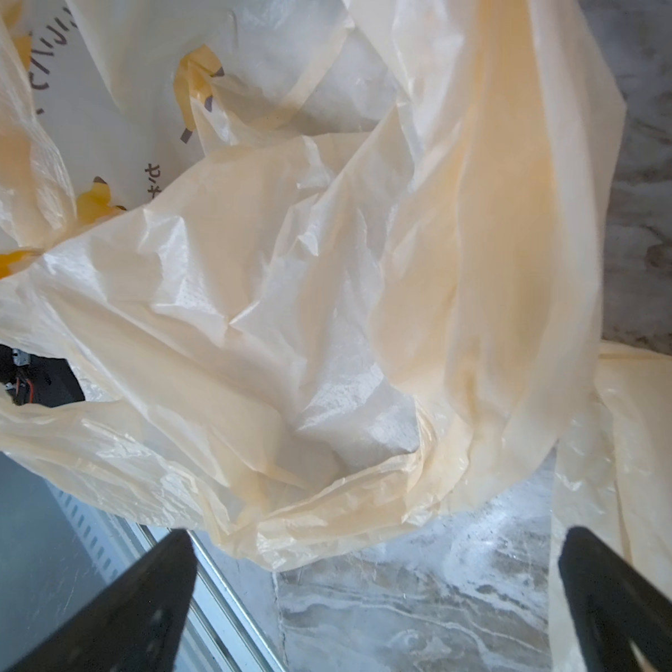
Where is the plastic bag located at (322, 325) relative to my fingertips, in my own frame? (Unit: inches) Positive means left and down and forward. (1.1, -0.6, 3.6)
